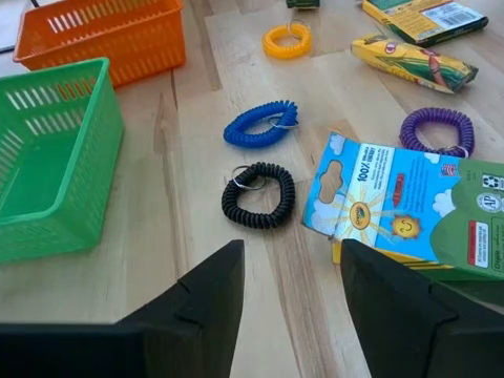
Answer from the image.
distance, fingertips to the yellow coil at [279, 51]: 264 mm
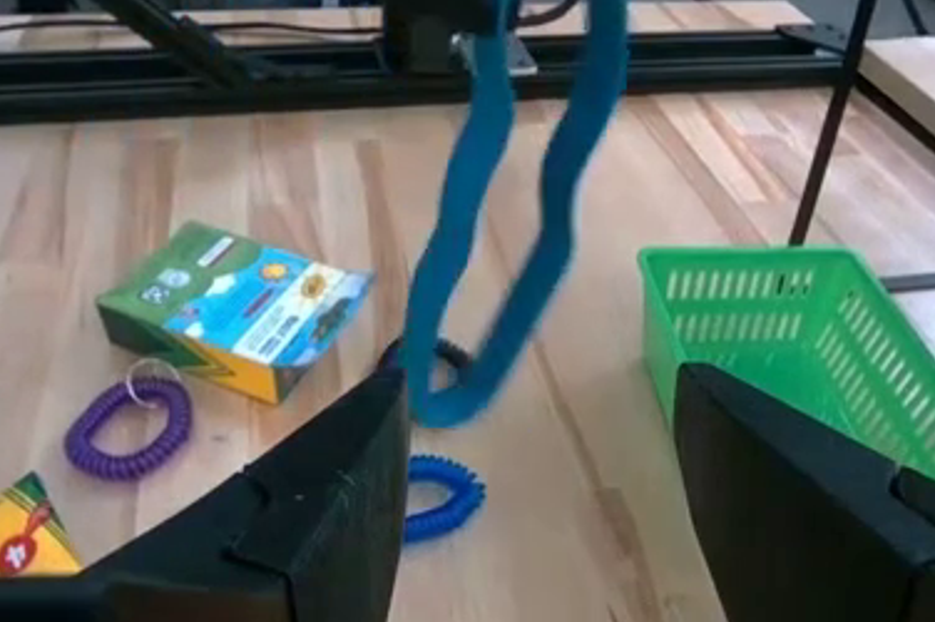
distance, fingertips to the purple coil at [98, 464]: 286 mm
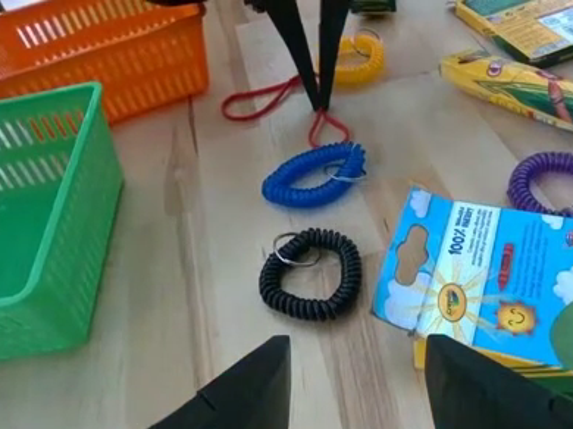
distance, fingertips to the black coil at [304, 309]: 102 mm
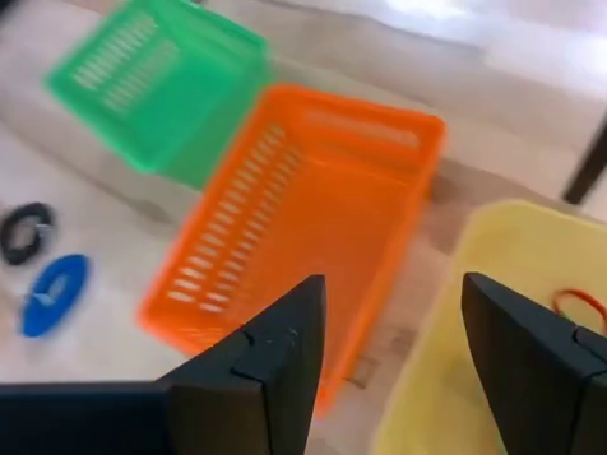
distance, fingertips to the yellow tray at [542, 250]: 147 mm
